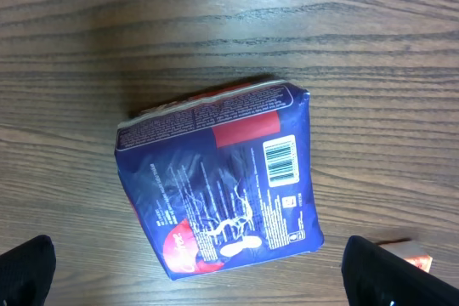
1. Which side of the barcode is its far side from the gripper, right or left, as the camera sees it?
right
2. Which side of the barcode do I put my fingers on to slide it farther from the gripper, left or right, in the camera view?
left
